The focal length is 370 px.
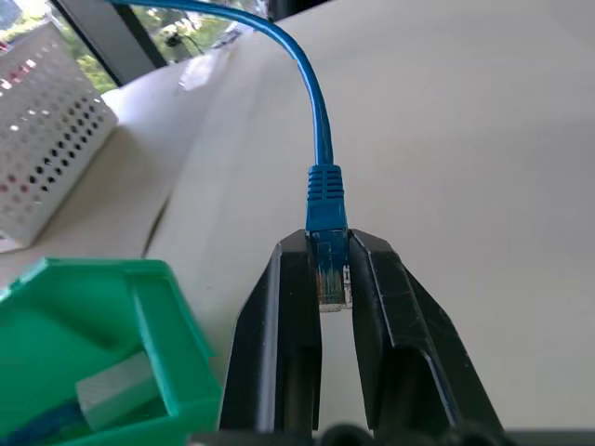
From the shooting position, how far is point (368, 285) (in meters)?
0.072

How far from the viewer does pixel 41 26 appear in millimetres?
411

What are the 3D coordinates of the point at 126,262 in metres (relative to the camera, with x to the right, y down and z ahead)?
(-0.091, 0.021, 0.194)

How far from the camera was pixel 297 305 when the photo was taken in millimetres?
66

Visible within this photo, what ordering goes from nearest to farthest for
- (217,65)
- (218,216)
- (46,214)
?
1. (218,216)
2. (46,214)
3. (217,65)

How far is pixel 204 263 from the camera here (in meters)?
0.260

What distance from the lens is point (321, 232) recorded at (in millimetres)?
97

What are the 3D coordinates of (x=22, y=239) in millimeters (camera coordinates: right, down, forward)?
(-283, 16, 374)

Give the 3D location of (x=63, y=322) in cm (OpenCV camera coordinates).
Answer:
(-12.1, 5.1, 18.8)

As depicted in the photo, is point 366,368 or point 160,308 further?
point 160,308

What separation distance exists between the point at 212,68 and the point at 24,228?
0.323 m

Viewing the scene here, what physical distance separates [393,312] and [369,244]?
0.91 inches

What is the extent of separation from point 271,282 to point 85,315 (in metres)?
0.164

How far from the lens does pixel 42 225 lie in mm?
391

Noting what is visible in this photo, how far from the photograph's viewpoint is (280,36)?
0.144 m

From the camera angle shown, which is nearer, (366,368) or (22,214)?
(366,368)

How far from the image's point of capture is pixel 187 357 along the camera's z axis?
15.7cm

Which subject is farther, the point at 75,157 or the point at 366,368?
the point at 75,157

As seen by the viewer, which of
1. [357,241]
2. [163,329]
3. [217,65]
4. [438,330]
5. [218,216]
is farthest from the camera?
[217,65]

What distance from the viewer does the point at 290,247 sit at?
0.084 m

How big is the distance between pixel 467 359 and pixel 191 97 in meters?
0.502

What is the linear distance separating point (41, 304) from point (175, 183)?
19.4cm
